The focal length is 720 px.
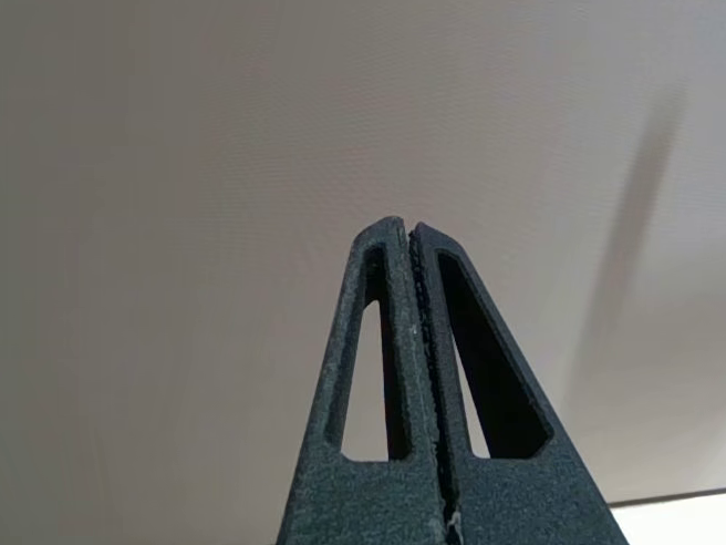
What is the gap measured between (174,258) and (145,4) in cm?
20.2

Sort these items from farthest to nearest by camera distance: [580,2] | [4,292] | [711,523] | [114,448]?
[711,523] > [114,448] > [4,292] > [580,2]

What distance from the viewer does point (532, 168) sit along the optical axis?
556 mm

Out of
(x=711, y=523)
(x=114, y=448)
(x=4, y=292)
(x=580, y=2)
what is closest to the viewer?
(x=580, y=2)

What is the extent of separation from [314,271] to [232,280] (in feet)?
0.223

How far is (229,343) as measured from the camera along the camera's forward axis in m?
0.634

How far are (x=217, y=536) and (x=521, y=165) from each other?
0.562 metres

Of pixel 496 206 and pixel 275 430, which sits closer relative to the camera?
pixel 496 206

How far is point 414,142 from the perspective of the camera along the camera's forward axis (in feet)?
1.733

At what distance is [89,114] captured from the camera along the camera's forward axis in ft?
1.580

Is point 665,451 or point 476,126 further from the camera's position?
point 665,451

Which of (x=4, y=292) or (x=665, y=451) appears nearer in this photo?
(x=4, y=292)

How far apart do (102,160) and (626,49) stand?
1.239 feet

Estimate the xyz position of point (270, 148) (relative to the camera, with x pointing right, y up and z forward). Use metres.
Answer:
(-0.068, 0.089, 0.517)

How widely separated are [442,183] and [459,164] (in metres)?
0.020

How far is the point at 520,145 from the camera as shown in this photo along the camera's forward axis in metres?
0.542

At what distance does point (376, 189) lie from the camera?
55.1 centimetres

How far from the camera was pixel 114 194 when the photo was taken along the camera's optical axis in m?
0.523

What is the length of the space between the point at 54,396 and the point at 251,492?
24.4cm

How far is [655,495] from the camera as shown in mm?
887

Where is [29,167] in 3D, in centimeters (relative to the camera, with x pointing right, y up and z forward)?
(-23.8, 7.4, 50.1)

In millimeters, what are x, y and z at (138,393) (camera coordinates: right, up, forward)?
(-210, -114, 661)

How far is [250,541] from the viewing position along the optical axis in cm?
84.4
